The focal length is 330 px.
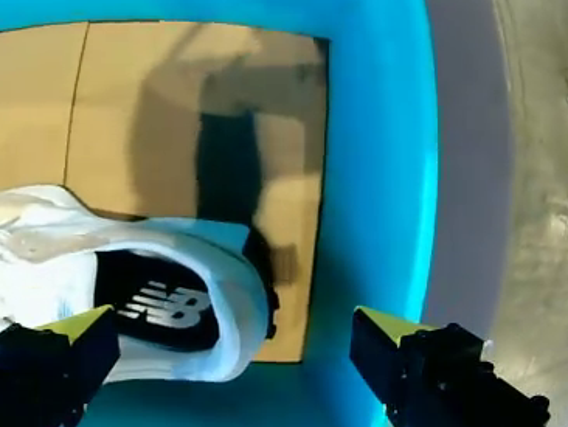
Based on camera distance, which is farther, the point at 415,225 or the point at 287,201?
the point at 287,201

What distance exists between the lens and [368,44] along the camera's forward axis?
179 mm

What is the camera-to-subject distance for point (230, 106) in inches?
9.69

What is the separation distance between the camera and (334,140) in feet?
0.800

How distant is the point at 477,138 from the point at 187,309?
1.034ft

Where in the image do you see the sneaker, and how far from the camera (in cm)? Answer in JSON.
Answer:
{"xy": [51, 258], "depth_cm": 13.1}

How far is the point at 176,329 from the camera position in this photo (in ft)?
0.638

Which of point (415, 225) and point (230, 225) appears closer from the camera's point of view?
point (415, 225)

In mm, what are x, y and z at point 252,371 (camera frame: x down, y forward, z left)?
(132, 250, 23)

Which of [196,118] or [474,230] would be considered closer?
[196,118]

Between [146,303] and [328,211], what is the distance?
0.482ft

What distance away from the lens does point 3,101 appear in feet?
0.670

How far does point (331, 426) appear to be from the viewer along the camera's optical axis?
179 mm

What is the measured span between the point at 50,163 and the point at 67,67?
86 mm

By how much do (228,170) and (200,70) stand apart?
8.5 centimetres

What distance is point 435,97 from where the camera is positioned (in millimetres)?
128

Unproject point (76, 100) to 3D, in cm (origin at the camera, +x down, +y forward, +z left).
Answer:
(-9.3, 22.1, 17.0)

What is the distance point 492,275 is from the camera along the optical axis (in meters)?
0.316
